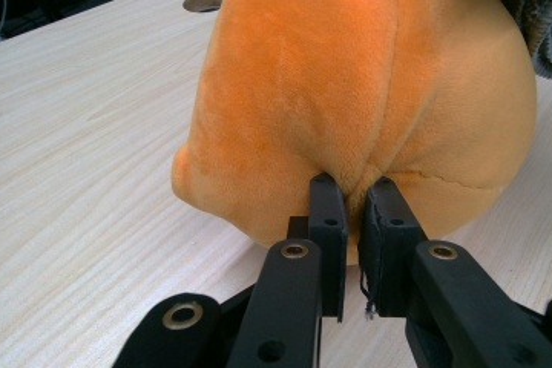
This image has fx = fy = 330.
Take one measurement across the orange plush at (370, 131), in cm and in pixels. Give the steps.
Actual size ≈ 11.7 cm
Edges: (190, 131), (532, 131)
Size in pixels = 532 - 190 = 342 px
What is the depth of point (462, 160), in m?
0.103
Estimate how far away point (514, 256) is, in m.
0.166
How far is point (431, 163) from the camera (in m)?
0.104
